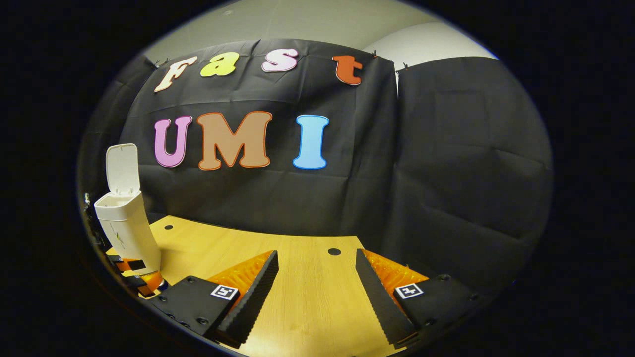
The point at 292,261 is at a depth of 570 millimetres.
The point at 379,236 is at a depth of 909 millimetres.
The point at 192,125 is at a depth of 592 millimetres.
The point at 382,207 is at a depth of 857 millimetres.
The point at 235,278 is at a depth of 93 millimetres.
The point at 417,100 is at a depth of 614 millimetres.
The z-distance from the camera to the point at 189,212 is 728 millimetres.
The segment joining the point at 382,207 and the point at 189,212 has a length of 1098 millimetres.
